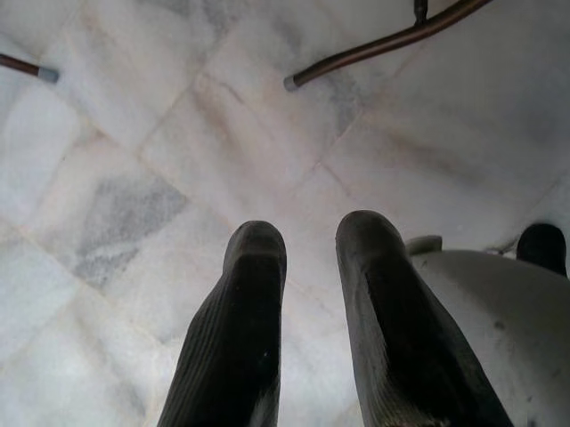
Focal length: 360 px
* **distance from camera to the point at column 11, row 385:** 28.7 inches.
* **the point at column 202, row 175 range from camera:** 26.6 inches.
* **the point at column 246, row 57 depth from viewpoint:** 26.1 inches.
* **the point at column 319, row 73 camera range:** 23.6 inches.
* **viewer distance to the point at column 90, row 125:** 27.6 inches.
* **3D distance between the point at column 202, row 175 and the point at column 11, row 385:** 23.0 inches.
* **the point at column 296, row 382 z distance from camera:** 25.9 inches.
